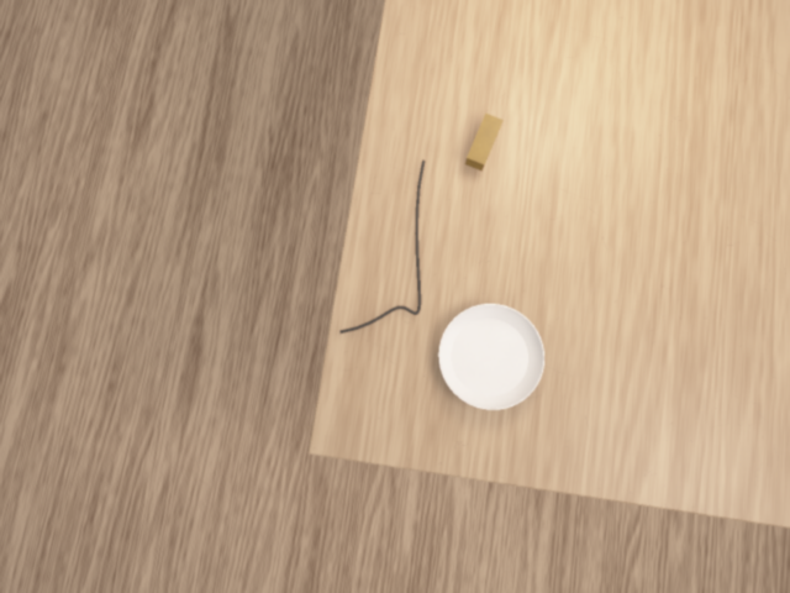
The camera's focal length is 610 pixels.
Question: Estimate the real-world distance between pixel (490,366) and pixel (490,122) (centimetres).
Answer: 33.0cm

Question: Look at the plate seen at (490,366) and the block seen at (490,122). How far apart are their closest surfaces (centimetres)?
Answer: 18.9cm

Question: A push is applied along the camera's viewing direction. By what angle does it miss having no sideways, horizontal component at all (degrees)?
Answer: 10 degrees

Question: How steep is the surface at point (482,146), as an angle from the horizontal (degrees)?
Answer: 1 degree

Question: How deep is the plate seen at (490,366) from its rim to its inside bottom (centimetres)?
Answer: 1.7cm

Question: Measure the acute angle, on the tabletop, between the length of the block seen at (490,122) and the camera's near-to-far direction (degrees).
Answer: 21 degrees

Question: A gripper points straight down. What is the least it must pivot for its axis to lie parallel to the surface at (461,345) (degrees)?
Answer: 89 degrees

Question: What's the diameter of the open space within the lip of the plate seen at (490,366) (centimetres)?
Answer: 13.3cm

